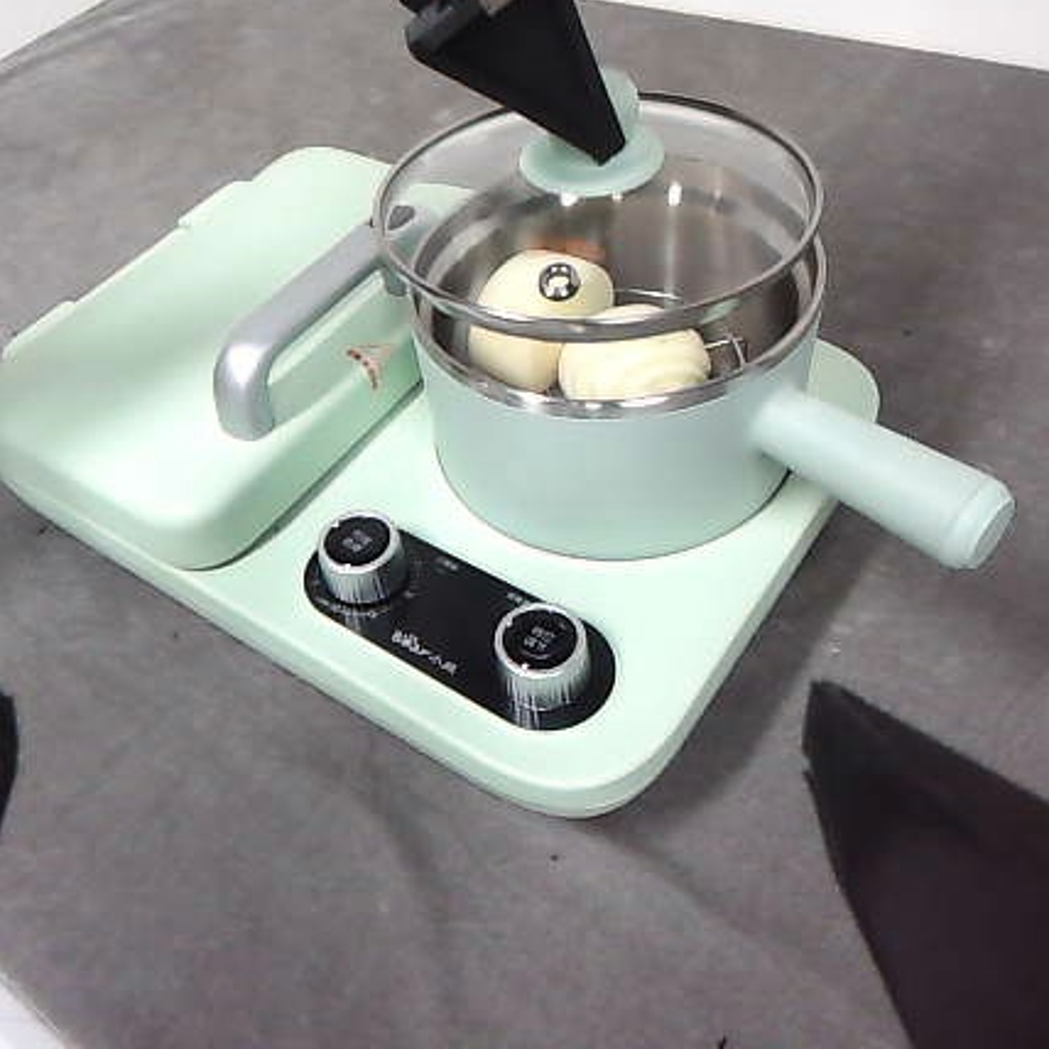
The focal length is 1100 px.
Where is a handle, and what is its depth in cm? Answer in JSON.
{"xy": [932, 498], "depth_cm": 35.2}
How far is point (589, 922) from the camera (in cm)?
39.0
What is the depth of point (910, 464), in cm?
36.1
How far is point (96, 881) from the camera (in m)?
0.428
